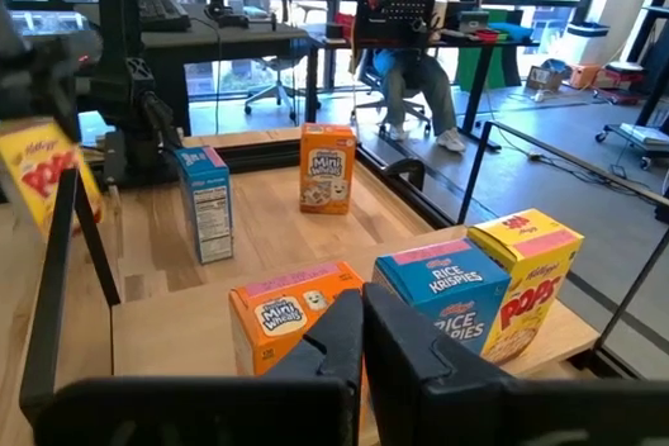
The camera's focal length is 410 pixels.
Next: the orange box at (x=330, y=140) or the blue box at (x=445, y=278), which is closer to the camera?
The blue box
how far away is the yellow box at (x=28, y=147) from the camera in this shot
39.8 cm
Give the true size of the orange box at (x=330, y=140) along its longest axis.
12.4 cm
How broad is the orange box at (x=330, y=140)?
7.2 cm
